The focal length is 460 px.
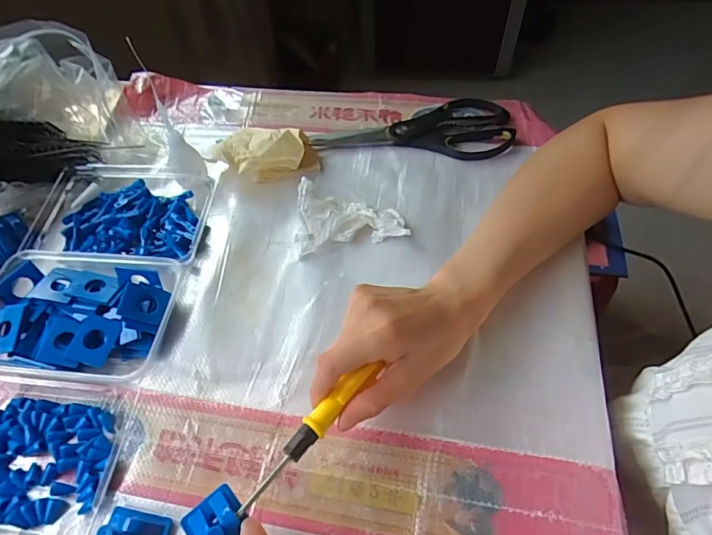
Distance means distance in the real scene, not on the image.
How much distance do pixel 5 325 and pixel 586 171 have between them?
51.8cm

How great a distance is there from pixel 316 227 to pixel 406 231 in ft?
0.279

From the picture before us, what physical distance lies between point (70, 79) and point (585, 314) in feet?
1.957

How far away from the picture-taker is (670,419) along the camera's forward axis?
1.044 ft

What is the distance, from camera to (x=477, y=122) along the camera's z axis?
0.533 m

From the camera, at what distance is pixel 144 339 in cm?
37.8

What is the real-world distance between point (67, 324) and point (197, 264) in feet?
0.407

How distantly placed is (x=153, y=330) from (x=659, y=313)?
0.839 metres

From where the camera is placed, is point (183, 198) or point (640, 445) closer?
point (640, 445)

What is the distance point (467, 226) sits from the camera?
0.454m

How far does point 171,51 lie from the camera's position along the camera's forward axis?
59.94 inches

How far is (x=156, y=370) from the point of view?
0.376 m

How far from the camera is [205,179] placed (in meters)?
0.496

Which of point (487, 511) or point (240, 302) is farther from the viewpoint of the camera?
point (240, 302)

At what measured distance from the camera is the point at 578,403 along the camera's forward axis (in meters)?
0.358

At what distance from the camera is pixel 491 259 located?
0.374m

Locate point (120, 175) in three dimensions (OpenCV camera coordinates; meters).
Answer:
(-0.250, -0.098, 0.474)

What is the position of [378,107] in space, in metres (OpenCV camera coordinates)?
(0.027, -0.196, 0.564)

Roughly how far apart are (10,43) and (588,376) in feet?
2.139

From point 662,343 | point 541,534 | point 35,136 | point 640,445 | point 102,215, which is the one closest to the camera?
point 541,534

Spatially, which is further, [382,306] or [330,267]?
[330,267]

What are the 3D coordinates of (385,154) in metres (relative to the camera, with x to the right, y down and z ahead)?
(0.032, -0.126, 0.514)

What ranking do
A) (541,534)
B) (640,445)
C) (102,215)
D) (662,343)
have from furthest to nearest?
(662,343) → (102,215) → (640,445) → (541,534)
